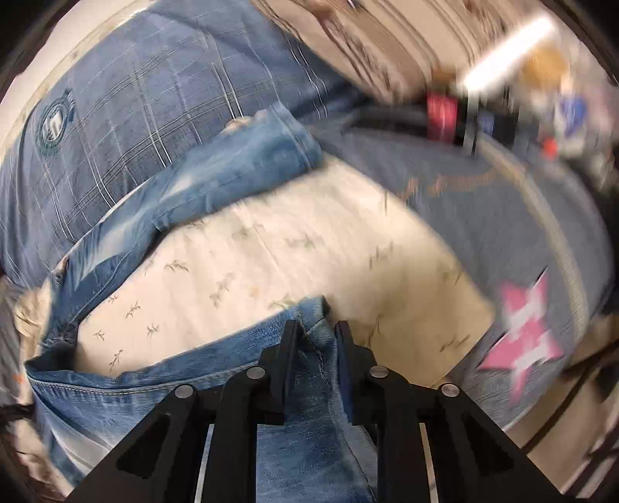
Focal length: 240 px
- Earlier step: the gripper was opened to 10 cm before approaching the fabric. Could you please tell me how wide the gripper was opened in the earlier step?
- The gripper was opened to 10 cm.
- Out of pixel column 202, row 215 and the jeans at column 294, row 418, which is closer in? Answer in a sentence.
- The jeans at column 294, row 418 are closer.
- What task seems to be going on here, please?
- Handling or picking up denim clothing
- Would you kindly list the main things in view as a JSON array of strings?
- ["black gripper", "blue denim clothing", "cream patterned fabric", "blue plaid cushion", "striped brown and beige fabric item", "dark denim piece with a star", "blurry small items"]
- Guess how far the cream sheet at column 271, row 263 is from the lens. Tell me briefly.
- Approximately 5.8 inches.
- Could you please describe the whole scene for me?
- A black two-fingered gripper is at a piece of blue denim clothing lying on a cream patterned fabric. Around it are a blue plaid cushion, a striped brown and beige fabric item, and a darker denim piece with a pink and white star. Some small, blurry items are clustered in the upper right.
